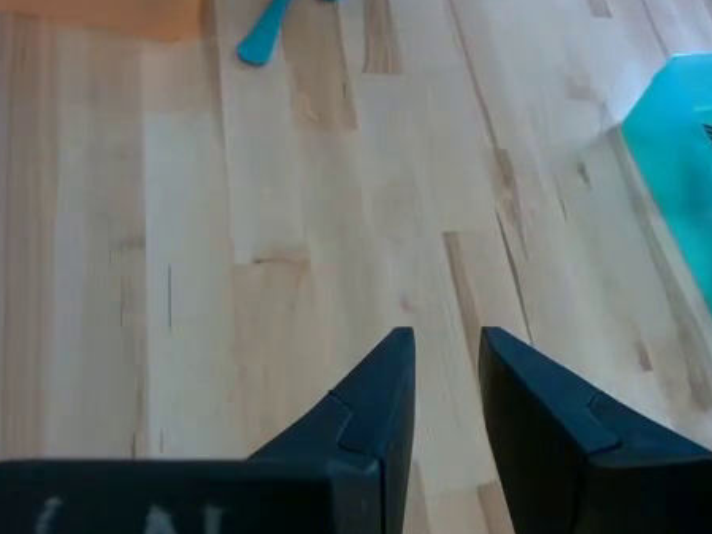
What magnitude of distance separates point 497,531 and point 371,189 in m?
0.217

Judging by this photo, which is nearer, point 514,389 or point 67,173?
point 514,389

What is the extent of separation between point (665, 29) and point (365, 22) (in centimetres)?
30.3

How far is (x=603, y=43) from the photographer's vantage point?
1.446ft

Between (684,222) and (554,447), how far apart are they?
0.381 meters

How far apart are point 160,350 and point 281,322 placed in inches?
2.49

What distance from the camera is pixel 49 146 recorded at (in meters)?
0.309

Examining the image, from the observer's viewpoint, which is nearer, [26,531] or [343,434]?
[26,531]

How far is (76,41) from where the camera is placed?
0.337 m

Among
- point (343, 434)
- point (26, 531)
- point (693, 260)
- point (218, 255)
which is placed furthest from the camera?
point (693, 260)

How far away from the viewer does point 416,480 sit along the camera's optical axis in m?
0.279

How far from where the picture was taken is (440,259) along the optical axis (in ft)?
1.084

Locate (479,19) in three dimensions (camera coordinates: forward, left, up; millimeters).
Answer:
(418, -103, 205)

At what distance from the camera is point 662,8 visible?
478 millimetres

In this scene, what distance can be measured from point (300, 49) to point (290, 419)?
251 mm

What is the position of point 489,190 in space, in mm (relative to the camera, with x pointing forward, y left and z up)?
(358, -94, 54)

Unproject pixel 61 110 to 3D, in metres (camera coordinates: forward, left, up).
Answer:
(0.318, 0.171, 0.092)

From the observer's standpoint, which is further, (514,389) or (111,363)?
(111,363)

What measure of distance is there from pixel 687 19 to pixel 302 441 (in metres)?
0.600

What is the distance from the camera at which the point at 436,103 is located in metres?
0.377

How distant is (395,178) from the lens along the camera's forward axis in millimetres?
346

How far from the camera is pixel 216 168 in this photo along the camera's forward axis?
324mm

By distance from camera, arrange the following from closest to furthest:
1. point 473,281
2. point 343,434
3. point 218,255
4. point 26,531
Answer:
point 26,531
point 343,434
point 218,255
point 473,281
